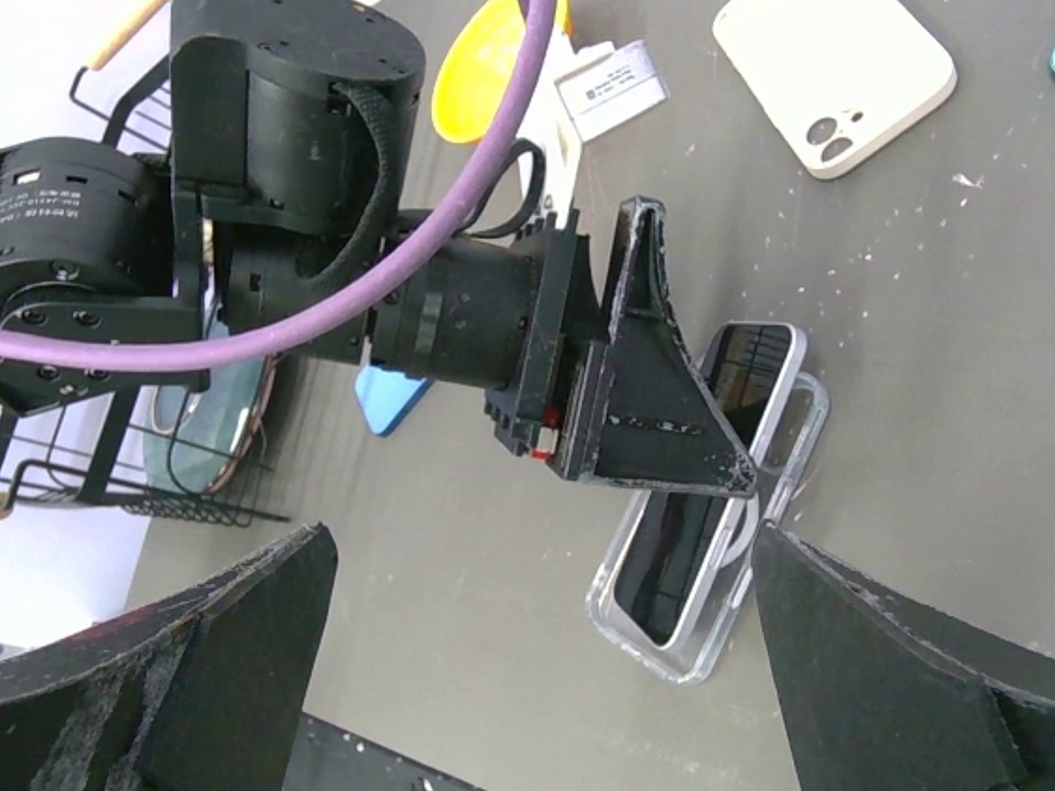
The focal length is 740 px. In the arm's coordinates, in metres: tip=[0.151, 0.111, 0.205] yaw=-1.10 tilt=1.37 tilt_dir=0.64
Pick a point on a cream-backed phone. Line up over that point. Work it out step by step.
Cream-backed phone: pixel (836, 68)
Where the gripper would land: (871, 654)
Offset right in the picture ≈ 0.039 m (measured in the arm's xy plane; from this camera angle, the point appears left of the landing spot)
Offset up in the picture ≈ 0.288 m
Picture right, in the arm's axes = (cos(yaw), sin(yaw)) = (cos(-1.10), sin(-1.10)) = (0.454, -0.891)
Picture up, in the arm's axes = (-sin(yaw), cos(yaw)) = (0.891, 0.454)
Move = offset right * picture right + offset up * picture up = 0.039 * (0.454, -0.891) + 0.288 * (0.891, 0.454) = (0.274, 0.096) m
Target = tip + move = (0.151, 0.111) + (0.274, 0.096) = (0.425, 0.207) m
Length of the move = sqrt(0.274^2 + 0.096^2) = 0.290 m
Lined up before moving (within 0.02 m)? 0.290 >= 0.02, so no
